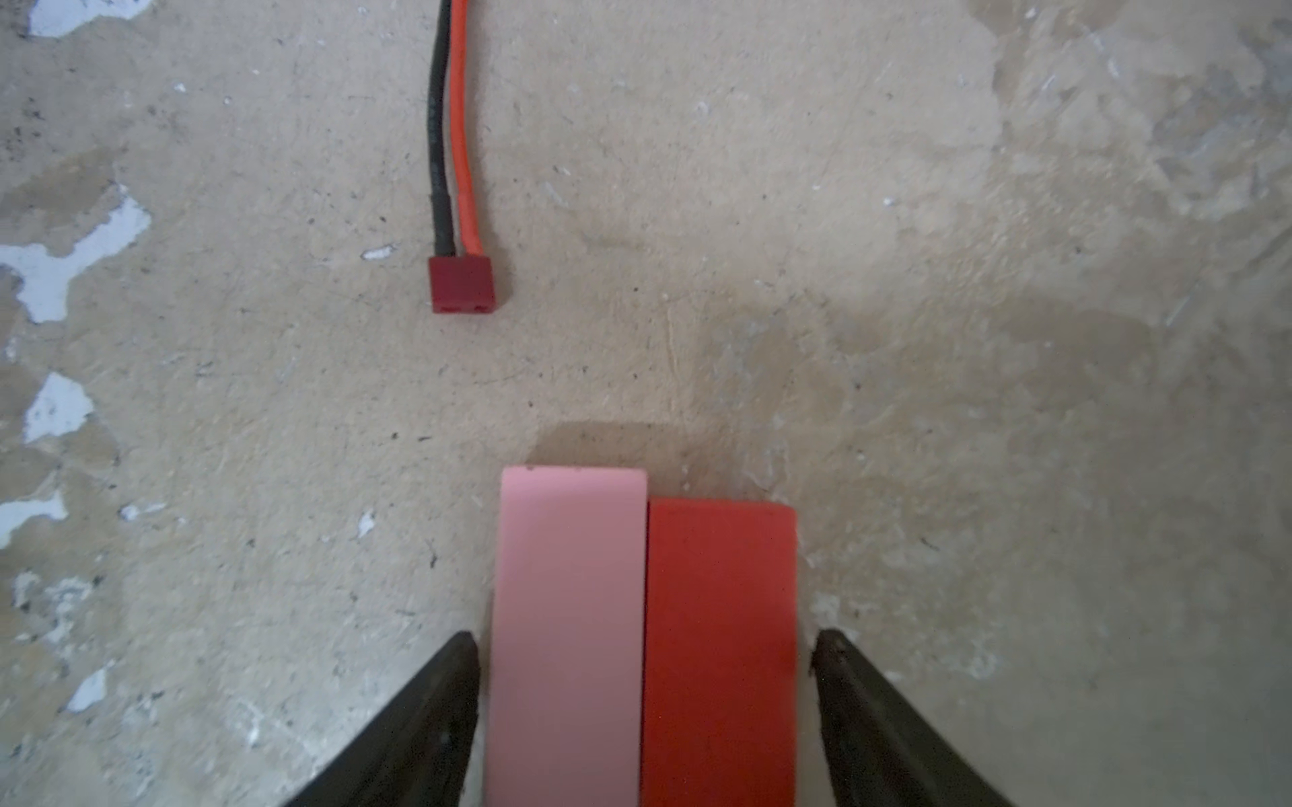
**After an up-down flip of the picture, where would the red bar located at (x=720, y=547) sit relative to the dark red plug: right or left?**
Right.

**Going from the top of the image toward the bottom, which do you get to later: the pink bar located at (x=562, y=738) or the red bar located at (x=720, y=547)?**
The pink bar.

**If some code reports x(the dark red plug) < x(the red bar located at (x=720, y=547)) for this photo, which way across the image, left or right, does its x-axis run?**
Right.

